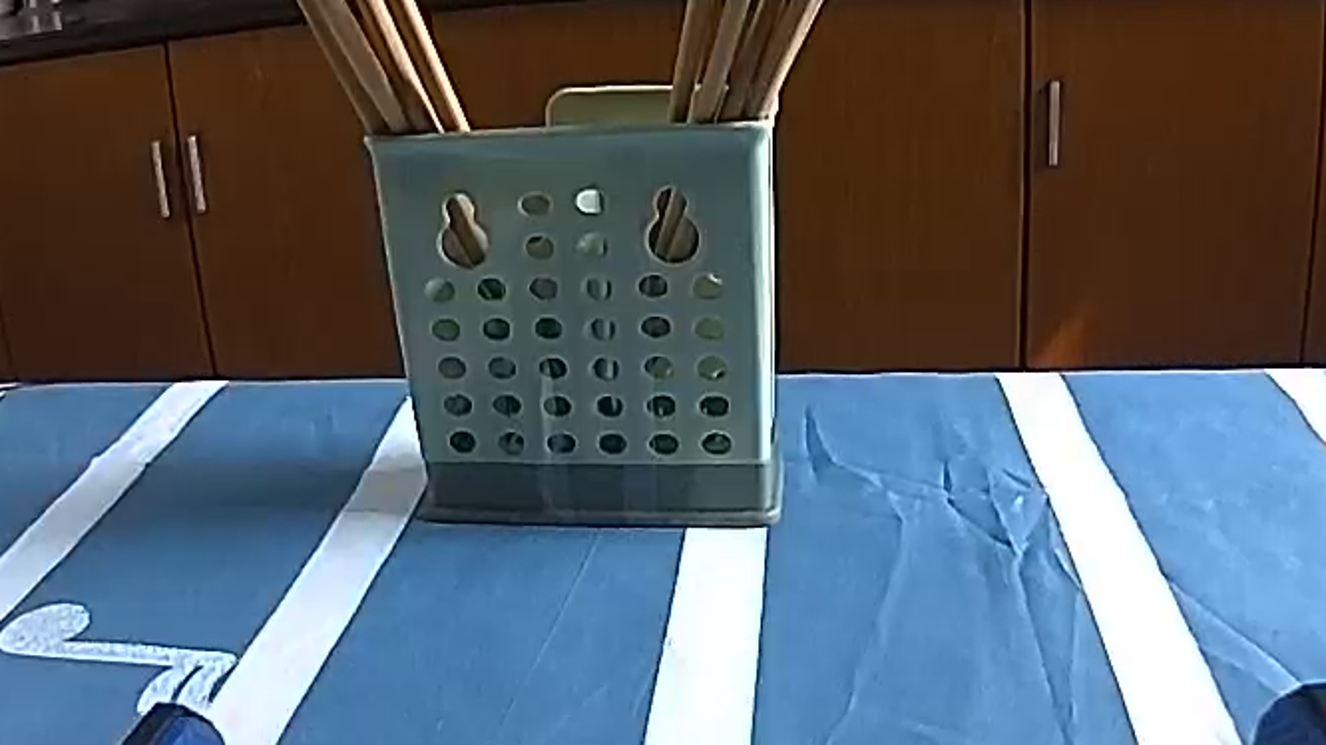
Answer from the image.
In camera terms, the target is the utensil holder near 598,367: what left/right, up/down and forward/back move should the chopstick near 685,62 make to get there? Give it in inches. 1.2 inches to the left, then 3.7 inches down, then 1.7 inches forward
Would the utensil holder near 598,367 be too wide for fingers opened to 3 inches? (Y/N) Y
